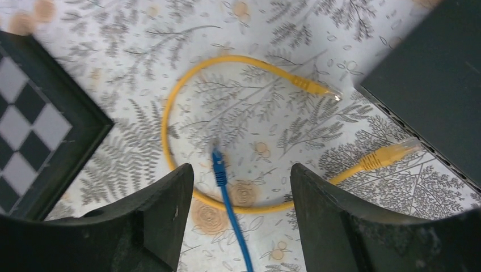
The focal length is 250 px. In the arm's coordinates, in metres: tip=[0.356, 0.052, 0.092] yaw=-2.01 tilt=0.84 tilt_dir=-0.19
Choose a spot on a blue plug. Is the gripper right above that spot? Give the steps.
Blue plug: pixel (218, 165)
Spot straight below the gripper: (266, 151)
Offset right in the picture ≈ -0.040 m
Offset up in the picture ≈ -0.011 m
Picture right, in the arm's axes = (cos(yaw), sin(yaw)) = (cos(-2.01), sin(-2.01)) = (-0.425, -0.905)
Picture up, in the arm's axes = (-sin(yaw), cos(yaw)) = (0.905, -0.425)
Move = offset right * picture right + offset up * picture up = -0.040 * (-0.425, -0.905) + (-0.011) * (0.905, -0.425) = (0.007, 0.041) m
Target = tip + move = (0.356, 0.052) + (0.007, 0.041) = (0.363, 0.093) m
Distance to move = sqrt(0.007^2 + 0.041^2) = 0.042 m
Lined up (within 0.02 m)? 0.042 >= 0.02, so no
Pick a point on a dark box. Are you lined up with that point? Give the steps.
Dark box: pixel (437, 74)
Spot straight below the gripper: (266, 151)
Offset right in the picture ≈ 0.127 m
Offset up in the picture ≈ 0.062 m
Picture right, in the arm's axes = (cos(yaw), sin(yaw)) = (cos(-2.01), sin(-2.01)) = (-0.425, -0.905)
Picture up, in the arm's axes = (-sin(yaw), cos(yaw)) = (0.905, -0.425)
Move = offset right * picture right + offset up * picture up = 0.127 * (-0.425, -0.905) + 0.062 * (0.905, -0.425) = (0.002, -0.141) m
Target = tip + move = (0.356, 0.052) + (0.002, -0.141) = (0.358, -0.089) m
Distance to move = sqrt(0.002^2 + (-0.141)^2) = 0.141 m
Lined up (within 0.02 m)? 0.141 >= 0.02, so no
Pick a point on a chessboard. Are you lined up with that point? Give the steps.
Chessboard: pixel (34, 125)
Spot straight below the gripper: (266, 151)
Offset right in the picture ≈ -0.236 m
Offset up in the picture ≈ 0.026 m
Picture right, in the arm's axes = (cos(yaw), sin(yaw)) = (cos(-2.01), sin(-2.01)) = (-0.425, -0.905)
Picture up, in the arm's axes = (-sin(yaw), cos(yaw)) = (0.905, -0.425)
Move = offset right * picture right + offset up * picture up = -0.236 * (-0.425, -0.905) + 0.026 * (0.905, -0.425) = (0.124, 0.203) m
Target = tip + move = (0.356, 0.052) + (0.124, 0.203) = (0.480, 0.255) m
Distance to move = sqrt(0.124^2 + 0.203^2) = 0.238 m
Lined up (within 0.02 m)? 0.238 >= 0.02, so no
